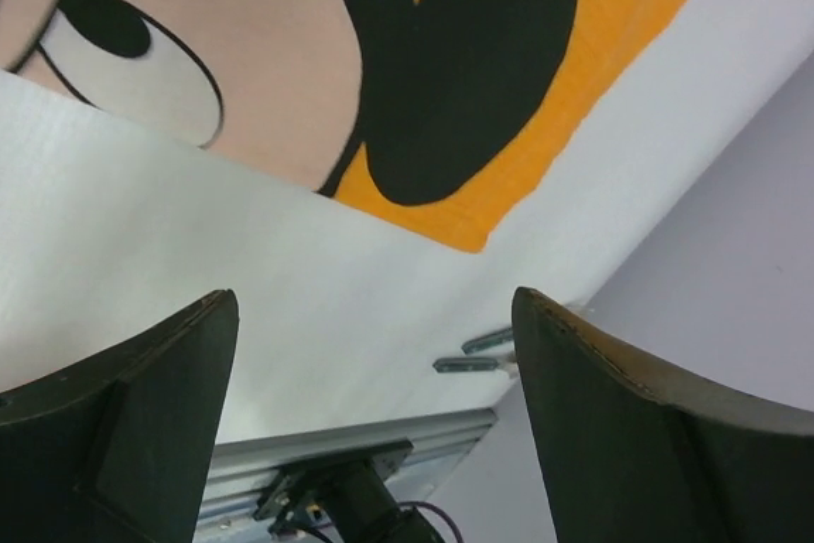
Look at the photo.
I need to move sideways to line up with the fabric near (420,91), and the move is 2.4 centimeters to the right.
The fabric near (420,91) sits 28.5 centimeters from the camera.
